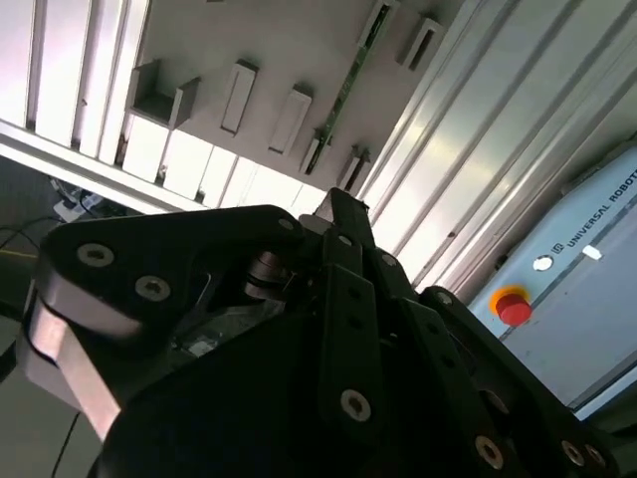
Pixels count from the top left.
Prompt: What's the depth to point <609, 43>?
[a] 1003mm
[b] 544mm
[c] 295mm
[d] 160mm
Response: c

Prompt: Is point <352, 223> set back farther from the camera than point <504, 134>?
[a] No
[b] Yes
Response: a

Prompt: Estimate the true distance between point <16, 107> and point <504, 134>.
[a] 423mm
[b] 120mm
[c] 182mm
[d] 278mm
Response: a

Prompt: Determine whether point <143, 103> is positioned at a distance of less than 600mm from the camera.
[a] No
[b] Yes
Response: b

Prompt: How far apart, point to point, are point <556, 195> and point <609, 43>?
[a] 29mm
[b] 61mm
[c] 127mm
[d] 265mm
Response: c

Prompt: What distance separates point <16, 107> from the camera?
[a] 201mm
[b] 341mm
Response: b

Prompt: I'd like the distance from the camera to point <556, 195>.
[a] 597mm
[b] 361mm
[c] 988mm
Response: b

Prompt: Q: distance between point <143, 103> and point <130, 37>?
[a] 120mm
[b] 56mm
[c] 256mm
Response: b

